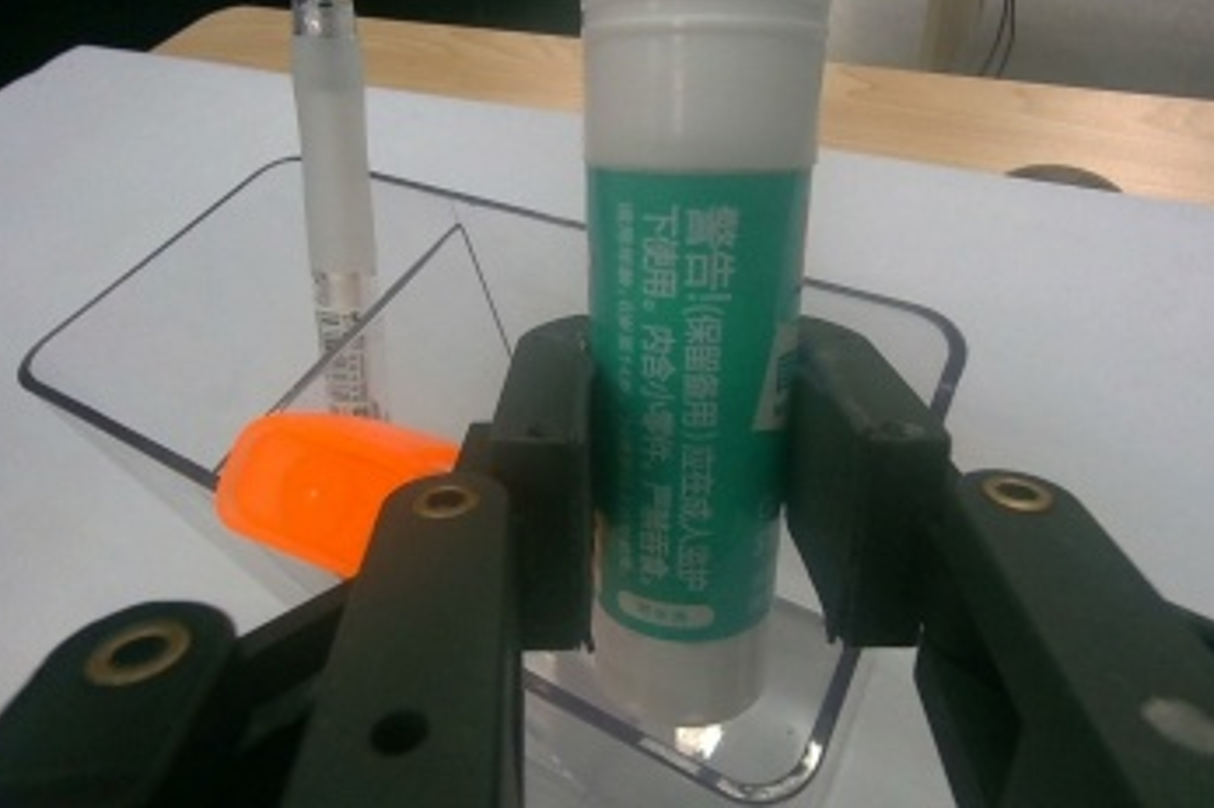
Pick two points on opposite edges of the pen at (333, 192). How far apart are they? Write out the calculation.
True span ≈ 1.0 cm
Edges: (307, 195), (369, 189)
Apparent span = √((369 − 307)² + (195 − 189)²) = 62 px
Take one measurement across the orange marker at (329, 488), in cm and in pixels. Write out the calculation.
True span ≈ 1.7 cm
Edges: (300, 558), (359, 416)
Apparent span = √((359 − 300)² + (558 − 416)²) = 154 px
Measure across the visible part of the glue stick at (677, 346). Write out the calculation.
True span ≈ 2.4 cm
Edges: (593, 346), (792, 346)
Apparent span = 792 − 593 = 199 px
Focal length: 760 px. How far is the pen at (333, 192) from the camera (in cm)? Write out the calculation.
Distance = focal length × true span / apparent span = 760 × 1.0 / 62 = 12.3 cm
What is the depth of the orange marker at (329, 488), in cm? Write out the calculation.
Distance = focal length × true span / apparent span = 760 × 1.7 / 154 = 8.4 cm
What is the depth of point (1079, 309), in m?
0.23
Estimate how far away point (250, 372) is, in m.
0.14
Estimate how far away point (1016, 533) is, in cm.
6.6
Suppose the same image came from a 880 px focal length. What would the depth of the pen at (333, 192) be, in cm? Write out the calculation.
Distance = focal length × true span / apparent span = 880 × 1.0 / 62 = 14.2 cm
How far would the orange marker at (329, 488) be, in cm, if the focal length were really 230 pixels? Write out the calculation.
Distance = focal length × true span / apparent span = 230 × 1.7 / 154 = 2.5 cm
